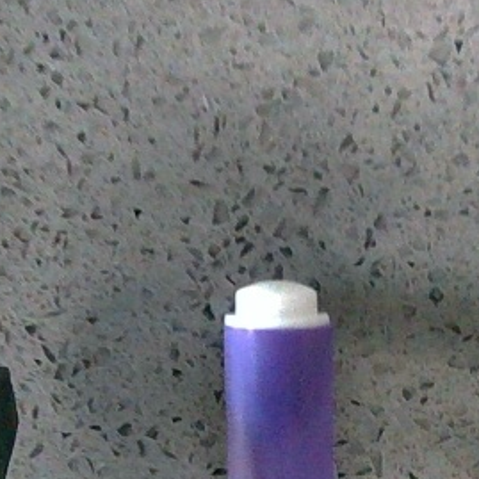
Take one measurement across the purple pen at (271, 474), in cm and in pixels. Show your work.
True size ≈ 1.5 cm
Endpoints: (229, 475), (334, 473)
Size in pixels = √((334 − 229)² + (475 − 473)²) = 105 px
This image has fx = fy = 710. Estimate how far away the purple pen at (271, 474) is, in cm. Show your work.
Depth = focal length × true size ÷ size in pixels = 710 × 1.5 ÷ 105 = 10.1 cm
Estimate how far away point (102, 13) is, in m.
0.12
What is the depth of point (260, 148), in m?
0.11
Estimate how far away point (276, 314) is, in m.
0.10
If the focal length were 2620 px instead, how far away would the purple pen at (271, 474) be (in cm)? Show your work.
Depth = focal length × true size ÷ size in pixels = 2620 × 1.5 ÷ 105 = 37.4 cm
